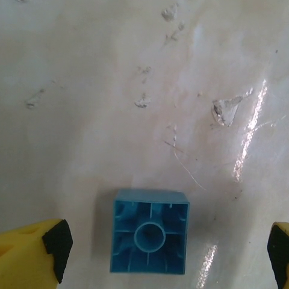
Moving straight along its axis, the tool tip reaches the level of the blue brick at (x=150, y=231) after 0.4 in.
